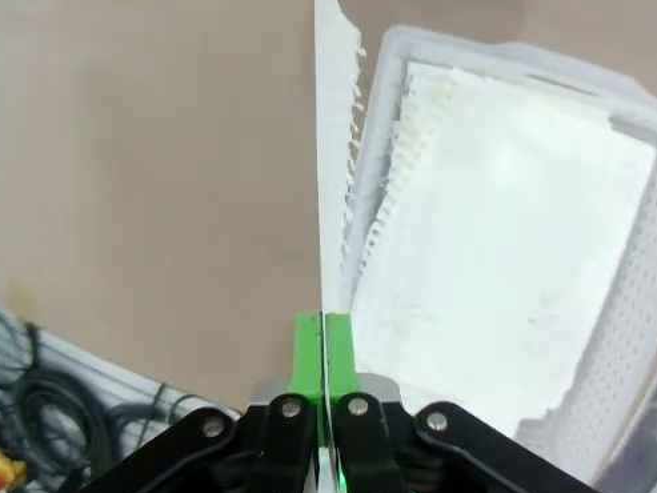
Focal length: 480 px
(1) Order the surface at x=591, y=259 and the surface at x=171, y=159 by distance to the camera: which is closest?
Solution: the surface at x=591, y=259
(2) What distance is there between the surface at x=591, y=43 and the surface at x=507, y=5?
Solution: 2.6 in
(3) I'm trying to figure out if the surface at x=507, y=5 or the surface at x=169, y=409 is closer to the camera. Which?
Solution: the surface at x=507, y=5
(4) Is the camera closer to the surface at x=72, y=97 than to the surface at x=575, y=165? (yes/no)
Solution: no
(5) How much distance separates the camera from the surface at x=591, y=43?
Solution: 11.1 in
